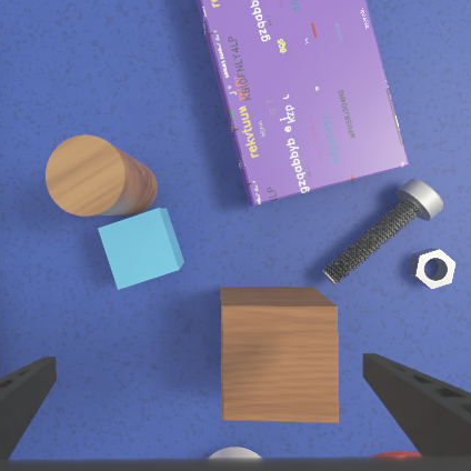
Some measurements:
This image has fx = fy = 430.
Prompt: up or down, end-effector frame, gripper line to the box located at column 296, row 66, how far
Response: up by 10.6 cm

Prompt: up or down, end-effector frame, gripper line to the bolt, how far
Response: up by 4.6 cm

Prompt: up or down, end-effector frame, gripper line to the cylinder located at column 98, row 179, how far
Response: up by 5.6 cm

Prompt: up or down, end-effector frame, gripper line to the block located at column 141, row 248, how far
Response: up by 2.8 cm

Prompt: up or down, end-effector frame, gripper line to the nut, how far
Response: up by 1.6 cm

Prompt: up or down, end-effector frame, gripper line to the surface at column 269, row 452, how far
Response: down by 7.4 cm

